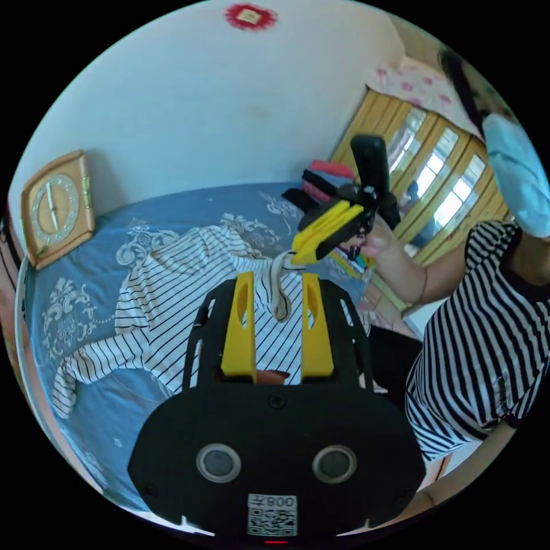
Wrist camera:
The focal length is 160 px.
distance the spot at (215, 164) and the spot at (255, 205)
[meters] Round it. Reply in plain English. The distance of the spot at (215, 164) from the spot at (255, 205) is about 0.46 meters.
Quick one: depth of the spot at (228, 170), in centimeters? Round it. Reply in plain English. The camera sees the spot at (228, 170) at a depth of 111 centimeters.
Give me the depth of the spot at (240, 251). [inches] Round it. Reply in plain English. Relative to the camera, the spot at (240, 251) sits at a depth of 31 inches.
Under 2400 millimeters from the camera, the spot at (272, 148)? yes
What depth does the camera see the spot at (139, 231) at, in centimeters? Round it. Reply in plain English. From the viewpoint of this photo, the spot at (139, 231) is 62 centimeters away.
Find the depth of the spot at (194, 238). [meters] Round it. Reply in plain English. The distance between the lens and the spot at (194, 238) is 0.73 meters.
